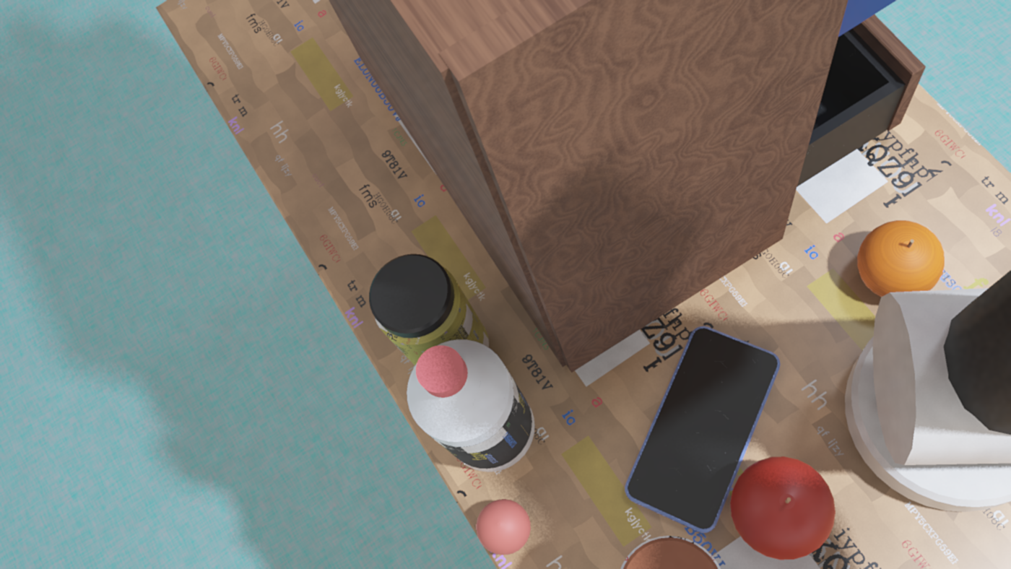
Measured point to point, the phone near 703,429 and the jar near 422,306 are 0.234 meters apart.
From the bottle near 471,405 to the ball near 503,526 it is 0.122 meters.
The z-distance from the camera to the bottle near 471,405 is 0.601 meters.
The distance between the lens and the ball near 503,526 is 0.674 meters.
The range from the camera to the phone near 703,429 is 0.706 meters.
